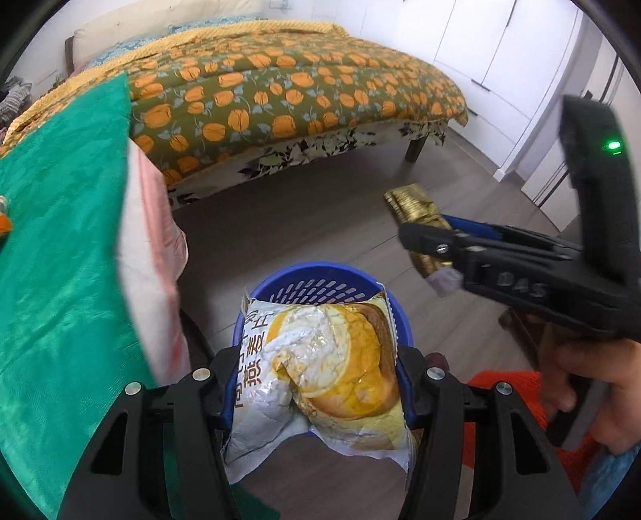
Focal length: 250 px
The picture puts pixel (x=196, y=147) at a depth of 349 millimetres.
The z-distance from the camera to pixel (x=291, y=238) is 716 millimetres.
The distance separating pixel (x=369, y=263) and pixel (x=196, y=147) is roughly 548 millimetres.
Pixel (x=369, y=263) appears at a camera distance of 716 millimetres.
